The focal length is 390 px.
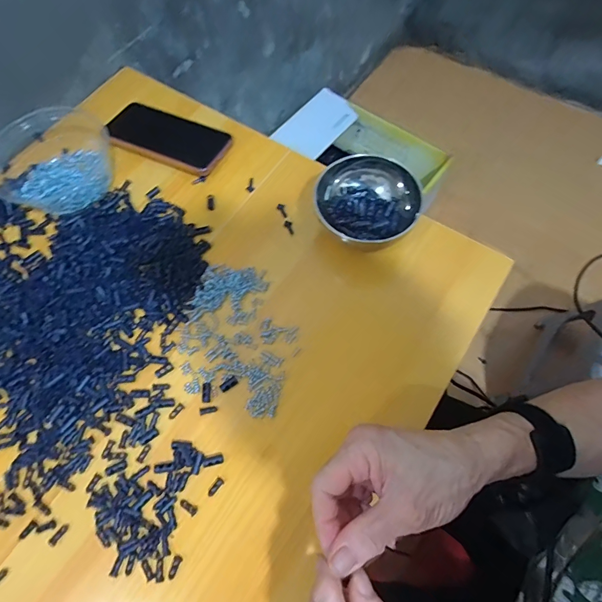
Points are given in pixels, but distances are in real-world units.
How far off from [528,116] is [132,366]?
1312 mm

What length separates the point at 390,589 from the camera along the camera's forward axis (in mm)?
459

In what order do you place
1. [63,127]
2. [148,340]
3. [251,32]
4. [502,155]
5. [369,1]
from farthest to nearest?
[502,155], [369,1], [251,32], [63,127], [148,340]

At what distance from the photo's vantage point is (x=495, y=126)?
1216 millimetres

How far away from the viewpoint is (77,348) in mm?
390

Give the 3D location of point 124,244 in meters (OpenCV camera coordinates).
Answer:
(-0.192, -0.061, 0.423)

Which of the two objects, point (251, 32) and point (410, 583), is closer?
point (410, 583)

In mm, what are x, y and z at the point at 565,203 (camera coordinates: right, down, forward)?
(778, -285, 1140)

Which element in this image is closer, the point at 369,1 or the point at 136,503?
the point at 136,503

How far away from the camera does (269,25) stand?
79.3 centimetres

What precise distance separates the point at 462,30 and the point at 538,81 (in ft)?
0.995

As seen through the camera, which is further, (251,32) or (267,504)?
(251,32)

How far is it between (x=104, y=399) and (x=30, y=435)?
0.239ft

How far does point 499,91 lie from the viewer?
46.43 inches

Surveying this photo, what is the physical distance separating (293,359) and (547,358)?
728mm

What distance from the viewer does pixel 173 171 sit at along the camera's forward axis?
0.489 meters

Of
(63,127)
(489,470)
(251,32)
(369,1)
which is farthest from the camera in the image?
(369,1)

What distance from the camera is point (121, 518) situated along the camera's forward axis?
0.336 meters

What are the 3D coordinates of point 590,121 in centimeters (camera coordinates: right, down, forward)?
(82.2, -51.1, 110.1)

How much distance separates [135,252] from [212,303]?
0.105 m

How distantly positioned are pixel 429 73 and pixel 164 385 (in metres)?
1.332

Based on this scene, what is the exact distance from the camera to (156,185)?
0.480 meters

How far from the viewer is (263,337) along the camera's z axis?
1.297 ft
